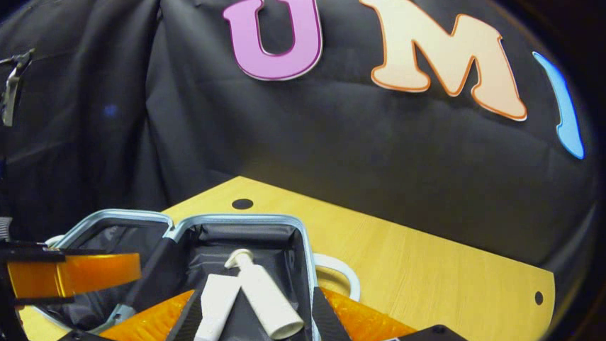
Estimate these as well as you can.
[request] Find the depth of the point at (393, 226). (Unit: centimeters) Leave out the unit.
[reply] 51.9
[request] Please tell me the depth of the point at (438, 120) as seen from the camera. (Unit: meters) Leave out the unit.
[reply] 0.418
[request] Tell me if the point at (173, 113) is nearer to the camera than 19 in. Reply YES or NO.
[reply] NO
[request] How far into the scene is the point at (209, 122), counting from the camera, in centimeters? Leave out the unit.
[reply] 70.8
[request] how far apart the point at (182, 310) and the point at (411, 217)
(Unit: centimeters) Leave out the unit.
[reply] 53.7
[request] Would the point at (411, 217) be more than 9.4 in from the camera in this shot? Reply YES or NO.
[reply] YES
